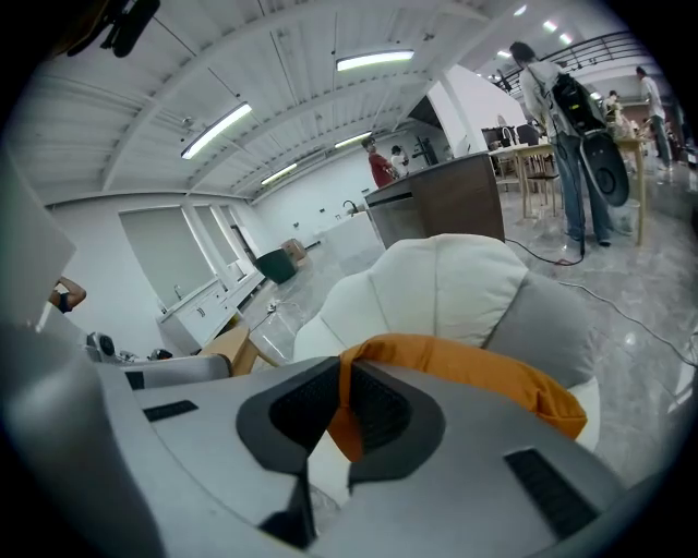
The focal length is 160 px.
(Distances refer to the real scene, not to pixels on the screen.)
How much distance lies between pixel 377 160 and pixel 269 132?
7.852 ft

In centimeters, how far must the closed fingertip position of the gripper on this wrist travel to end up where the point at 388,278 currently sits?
44.1

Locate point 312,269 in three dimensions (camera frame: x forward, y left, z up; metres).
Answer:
(3.152, 0.689, 0.131)

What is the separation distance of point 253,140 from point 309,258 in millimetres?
2995

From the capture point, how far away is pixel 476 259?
34.7 cm

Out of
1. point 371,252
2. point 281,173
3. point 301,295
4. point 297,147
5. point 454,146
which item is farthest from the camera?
point 281,173

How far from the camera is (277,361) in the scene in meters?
1.170

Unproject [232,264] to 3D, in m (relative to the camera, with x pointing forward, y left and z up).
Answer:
(3.641, 2.886, 0.306)

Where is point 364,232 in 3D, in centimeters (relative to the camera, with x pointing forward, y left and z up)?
(257.8, -27.0, 70.3)

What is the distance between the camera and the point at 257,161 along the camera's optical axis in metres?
3.382

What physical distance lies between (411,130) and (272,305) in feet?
21.172

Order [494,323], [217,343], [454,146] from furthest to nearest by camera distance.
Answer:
1. [454,146]
2. [217,343]
3. [494,323]

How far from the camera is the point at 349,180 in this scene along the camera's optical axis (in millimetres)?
4720

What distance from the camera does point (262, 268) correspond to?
3.006 meters

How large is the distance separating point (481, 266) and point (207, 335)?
104.34 inches

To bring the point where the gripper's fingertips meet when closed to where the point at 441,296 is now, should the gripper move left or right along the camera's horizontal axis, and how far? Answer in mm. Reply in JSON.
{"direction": "right", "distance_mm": 266}

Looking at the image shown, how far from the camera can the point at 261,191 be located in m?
4.761

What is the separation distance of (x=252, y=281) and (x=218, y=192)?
2572 mm

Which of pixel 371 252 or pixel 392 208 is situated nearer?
pixel 392 208

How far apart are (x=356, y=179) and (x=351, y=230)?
318.6cm

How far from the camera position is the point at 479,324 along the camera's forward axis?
334mm

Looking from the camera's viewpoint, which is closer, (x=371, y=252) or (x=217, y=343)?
(x=217, y=343)

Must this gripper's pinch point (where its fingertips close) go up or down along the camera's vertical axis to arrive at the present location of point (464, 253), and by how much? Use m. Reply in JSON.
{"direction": "up", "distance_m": 0.113}

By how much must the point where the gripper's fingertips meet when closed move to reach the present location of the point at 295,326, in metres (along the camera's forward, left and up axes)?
(1.424, 0.509, -0.436)

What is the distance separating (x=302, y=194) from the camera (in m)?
4.796

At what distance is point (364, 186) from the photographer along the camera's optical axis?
4.815 meters

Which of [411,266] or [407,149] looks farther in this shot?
[407,149]
